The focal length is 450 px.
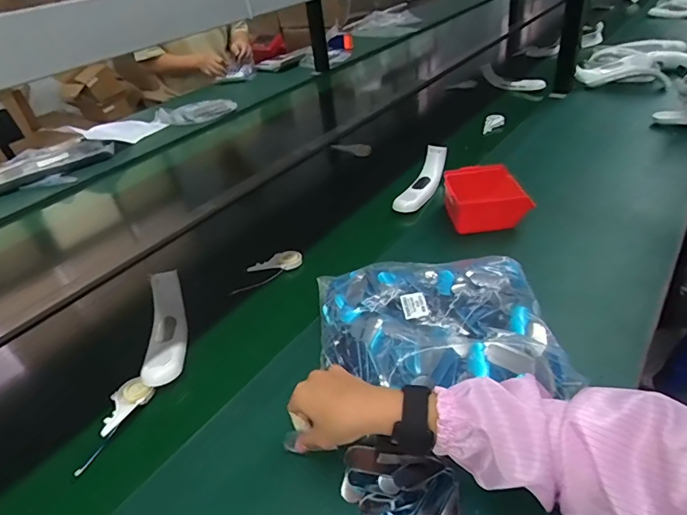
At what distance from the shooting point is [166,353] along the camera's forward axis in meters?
0.595

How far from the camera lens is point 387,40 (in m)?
1.906

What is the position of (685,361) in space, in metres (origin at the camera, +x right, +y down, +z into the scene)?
(0.869, 0.264, 1.131)

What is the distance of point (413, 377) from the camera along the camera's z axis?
0.522m

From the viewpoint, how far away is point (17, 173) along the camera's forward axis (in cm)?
114.7

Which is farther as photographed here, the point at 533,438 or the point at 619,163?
the point at 619,163

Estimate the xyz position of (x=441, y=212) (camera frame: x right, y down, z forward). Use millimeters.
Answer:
(182, -82, 828)

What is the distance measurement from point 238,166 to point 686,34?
1838mm

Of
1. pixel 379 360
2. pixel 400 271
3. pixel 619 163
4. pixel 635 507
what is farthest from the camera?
pixel 619 163

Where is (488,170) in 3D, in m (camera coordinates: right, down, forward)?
(0.254, -0.153, 0.787)

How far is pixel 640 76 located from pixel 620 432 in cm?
112.8

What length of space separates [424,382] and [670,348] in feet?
3.244

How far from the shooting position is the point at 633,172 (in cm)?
102.4

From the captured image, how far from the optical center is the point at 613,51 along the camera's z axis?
127.8cm

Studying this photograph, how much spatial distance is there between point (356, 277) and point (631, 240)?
438 millimetres

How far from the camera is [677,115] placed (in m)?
0.938

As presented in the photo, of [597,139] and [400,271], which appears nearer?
[400,271]

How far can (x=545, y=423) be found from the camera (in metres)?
0.354

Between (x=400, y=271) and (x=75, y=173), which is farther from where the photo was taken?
(x=75, y=173)

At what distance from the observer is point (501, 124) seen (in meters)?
1.099

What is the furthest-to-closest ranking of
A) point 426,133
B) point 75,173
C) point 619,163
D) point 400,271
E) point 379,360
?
point 426,133
point 75,173
point 619,163
point 400,271
point 379,360

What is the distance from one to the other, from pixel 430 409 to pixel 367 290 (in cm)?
24.1
